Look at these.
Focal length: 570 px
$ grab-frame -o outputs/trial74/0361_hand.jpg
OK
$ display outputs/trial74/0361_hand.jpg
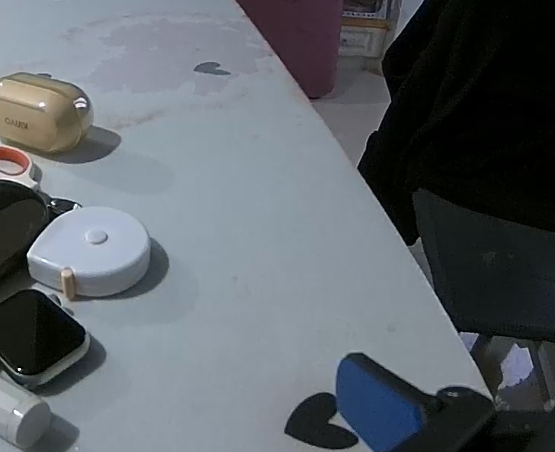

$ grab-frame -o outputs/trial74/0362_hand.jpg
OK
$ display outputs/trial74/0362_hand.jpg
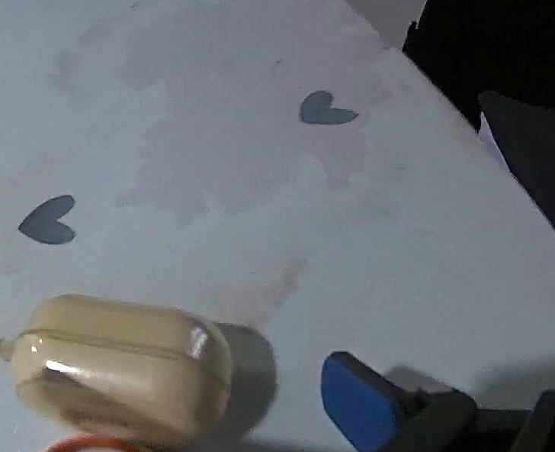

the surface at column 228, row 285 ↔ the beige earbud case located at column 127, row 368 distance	7.2 cm
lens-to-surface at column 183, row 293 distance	22.3 cm
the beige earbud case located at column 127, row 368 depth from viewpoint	16.1 cm
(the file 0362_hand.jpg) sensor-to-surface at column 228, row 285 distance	22.6 cm
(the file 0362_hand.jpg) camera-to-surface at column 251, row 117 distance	28.3 cm
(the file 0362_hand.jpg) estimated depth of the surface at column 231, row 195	25.3 cm
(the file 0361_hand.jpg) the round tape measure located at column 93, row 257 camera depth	24.3 cm
